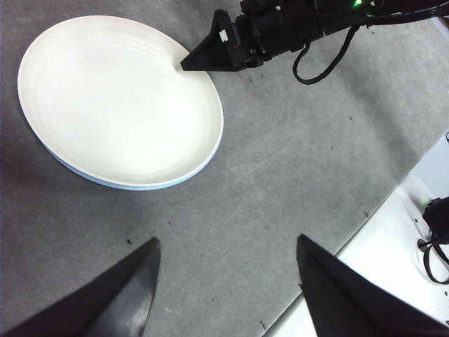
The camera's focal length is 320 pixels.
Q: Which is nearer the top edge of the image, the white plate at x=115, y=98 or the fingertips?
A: The white plate at x=115, y=98
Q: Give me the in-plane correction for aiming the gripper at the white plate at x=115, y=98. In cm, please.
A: Left 12.5 cm, up 2.1 cm
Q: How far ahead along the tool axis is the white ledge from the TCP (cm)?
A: 26.4 cm
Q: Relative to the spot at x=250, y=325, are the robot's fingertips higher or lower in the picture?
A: Higher
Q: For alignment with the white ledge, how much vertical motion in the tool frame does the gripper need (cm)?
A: Down 20.1 cm
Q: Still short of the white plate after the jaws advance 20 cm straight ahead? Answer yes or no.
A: Yes
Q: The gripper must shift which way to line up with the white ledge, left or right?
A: Right
